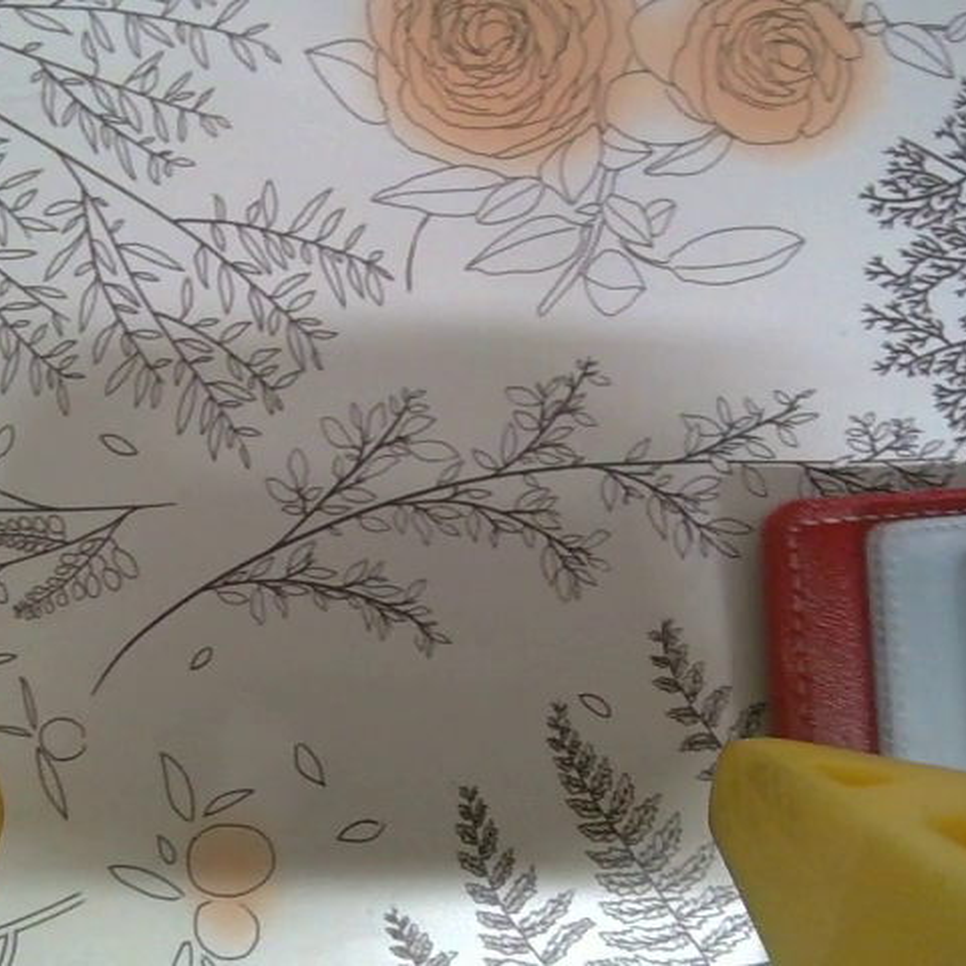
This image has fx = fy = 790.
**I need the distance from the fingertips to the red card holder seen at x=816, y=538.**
about 0.070 m

